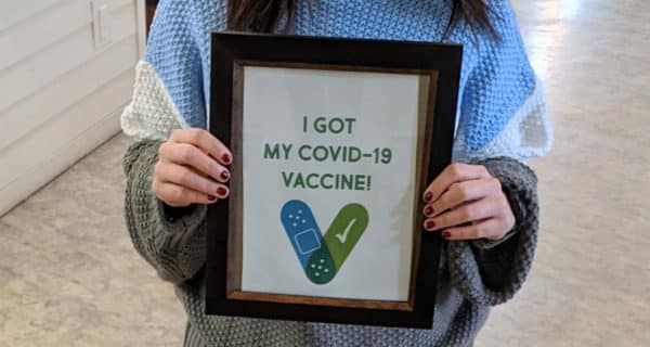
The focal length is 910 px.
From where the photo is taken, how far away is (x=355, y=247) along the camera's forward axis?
0.75 metres

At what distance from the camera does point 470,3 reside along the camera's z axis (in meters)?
0.77

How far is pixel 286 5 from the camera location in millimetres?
764

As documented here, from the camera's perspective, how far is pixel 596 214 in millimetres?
2215

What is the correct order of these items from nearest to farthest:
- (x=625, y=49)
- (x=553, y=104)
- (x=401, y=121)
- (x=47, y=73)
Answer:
(x=401, y=121) → (x=47, y=73) → (x=553, y=104) → (x=625, y=49)

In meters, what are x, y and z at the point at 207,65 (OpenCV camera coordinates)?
(-0.10, -0.09, 0.77)

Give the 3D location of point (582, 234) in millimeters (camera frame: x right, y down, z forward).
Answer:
(600, 143, 2131)

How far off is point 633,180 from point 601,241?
0.35m

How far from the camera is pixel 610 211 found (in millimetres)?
2227

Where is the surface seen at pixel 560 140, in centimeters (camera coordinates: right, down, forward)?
(67, -9, 258)

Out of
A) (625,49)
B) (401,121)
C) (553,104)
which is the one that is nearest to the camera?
(401,121)

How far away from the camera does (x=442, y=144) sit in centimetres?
71

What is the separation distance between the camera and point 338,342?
2.69ft

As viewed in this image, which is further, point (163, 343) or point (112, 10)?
point (112, 10)

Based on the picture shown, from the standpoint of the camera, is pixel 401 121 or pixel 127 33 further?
pixel 127 33

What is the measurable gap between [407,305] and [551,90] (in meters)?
2.30

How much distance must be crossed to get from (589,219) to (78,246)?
1.18 meters

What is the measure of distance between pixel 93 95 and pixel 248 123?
1671 millimetres

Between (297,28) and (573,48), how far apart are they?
9.01ft

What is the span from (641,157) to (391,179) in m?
1.95

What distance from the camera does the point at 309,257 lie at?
748 millimetres

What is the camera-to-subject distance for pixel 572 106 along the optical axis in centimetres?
280

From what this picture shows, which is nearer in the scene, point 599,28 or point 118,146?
point 118,146
